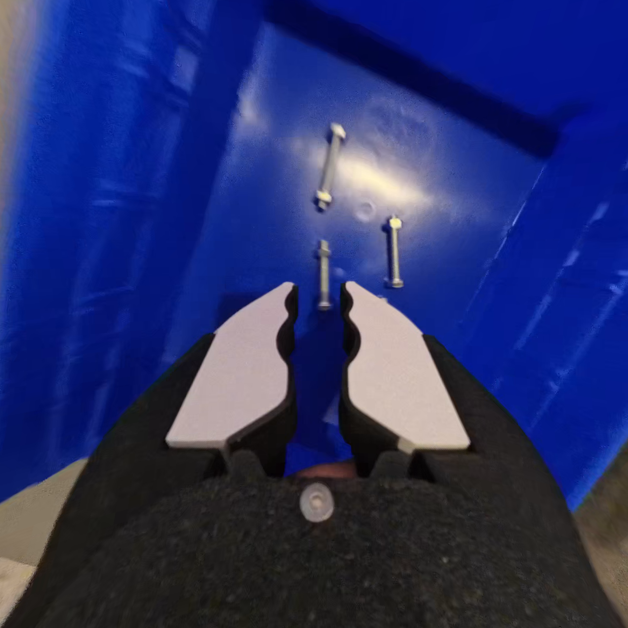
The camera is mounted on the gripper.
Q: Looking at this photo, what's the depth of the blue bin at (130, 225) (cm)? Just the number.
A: 12.6
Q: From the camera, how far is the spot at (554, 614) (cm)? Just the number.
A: 3.9
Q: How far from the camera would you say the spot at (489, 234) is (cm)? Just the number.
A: 18.1
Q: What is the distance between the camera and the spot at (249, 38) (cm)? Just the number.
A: 14.5
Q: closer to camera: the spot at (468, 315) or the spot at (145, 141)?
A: spot at (145, 141)
